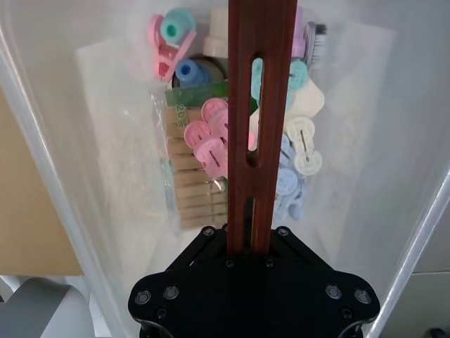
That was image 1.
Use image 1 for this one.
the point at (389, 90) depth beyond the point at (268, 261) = 14.9 centimetres
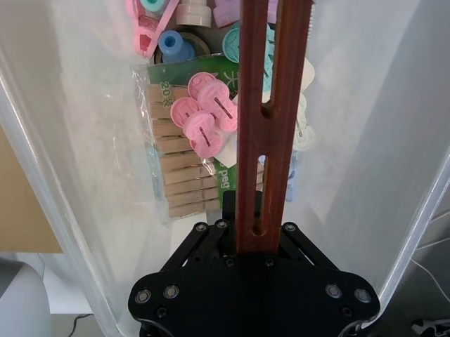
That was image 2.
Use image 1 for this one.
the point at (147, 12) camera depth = 24.5 centimetres
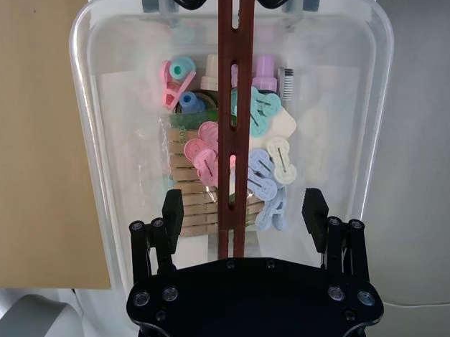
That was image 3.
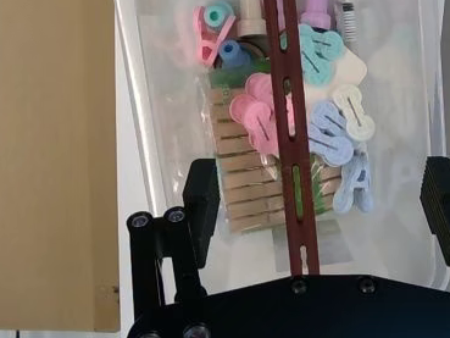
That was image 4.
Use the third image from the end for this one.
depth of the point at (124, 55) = 23.2 centimetres
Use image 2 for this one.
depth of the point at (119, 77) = 23.9 centimetres
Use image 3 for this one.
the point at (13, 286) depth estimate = 45.9 centimetres
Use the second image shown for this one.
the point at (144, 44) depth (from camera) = 23.3 centimetres
